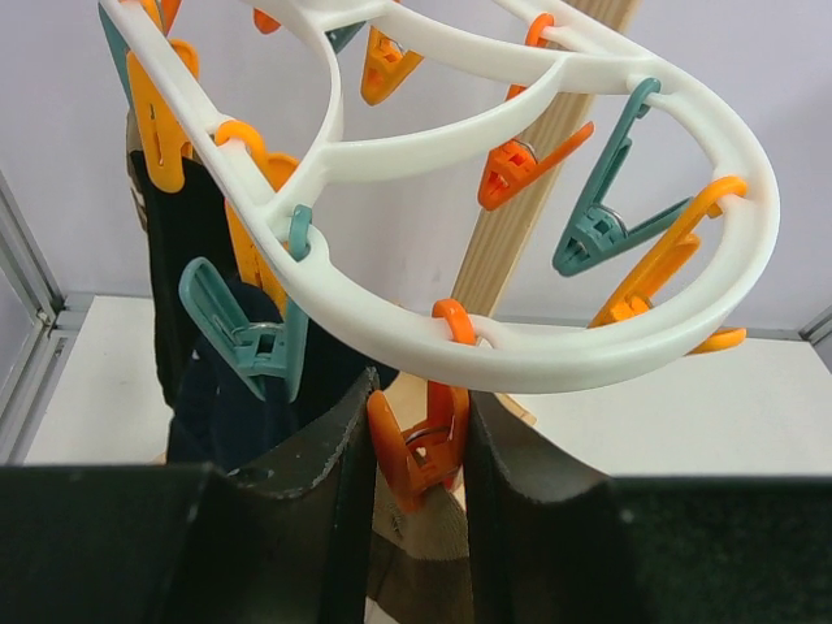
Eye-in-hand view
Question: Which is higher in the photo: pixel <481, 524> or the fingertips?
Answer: the fingertips

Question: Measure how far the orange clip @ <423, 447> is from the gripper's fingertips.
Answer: 3.2 cm

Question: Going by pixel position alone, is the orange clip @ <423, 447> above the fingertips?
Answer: no

